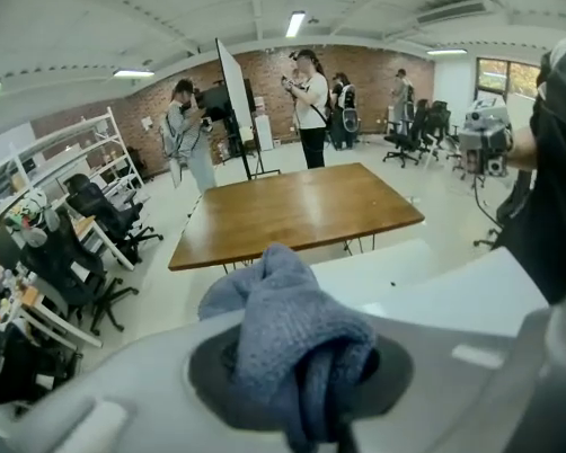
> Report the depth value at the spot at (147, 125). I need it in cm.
332.5cm.
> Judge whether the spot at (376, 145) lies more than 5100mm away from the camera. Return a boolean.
False
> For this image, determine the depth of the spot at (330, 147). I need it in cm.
338.2cm.
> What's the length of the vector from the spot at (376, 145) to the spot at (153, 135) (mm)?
5418mm.
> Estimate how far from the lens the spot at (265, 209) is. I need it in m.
0.723m.
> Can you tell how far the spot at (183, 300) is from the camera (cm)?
121.2cm.
